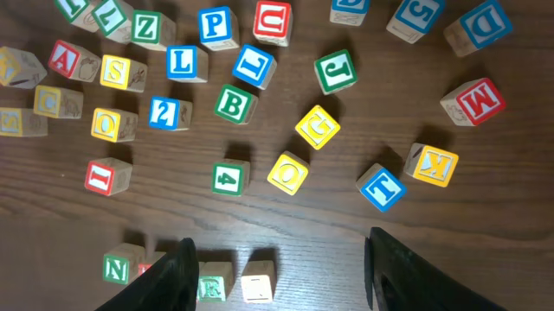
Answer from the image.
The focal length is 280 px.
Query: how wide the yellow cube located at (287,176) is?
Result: 0.030 m.
